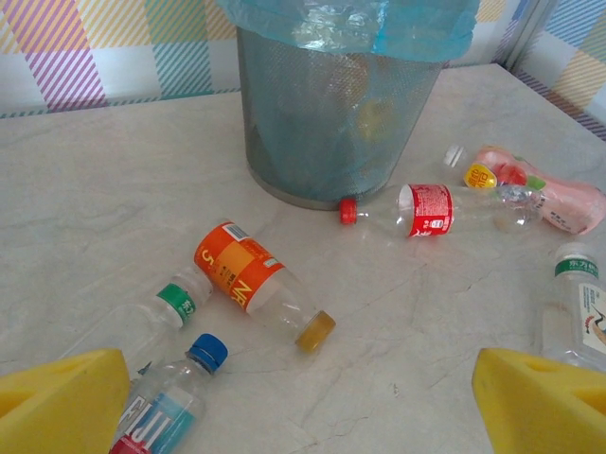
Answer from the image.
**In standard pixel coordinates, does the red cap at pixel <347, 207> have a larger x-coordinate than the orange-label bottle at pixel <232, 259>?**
yes

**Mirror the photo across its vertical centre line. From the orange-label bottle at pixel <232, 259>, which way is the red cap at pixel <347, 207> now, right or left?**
left

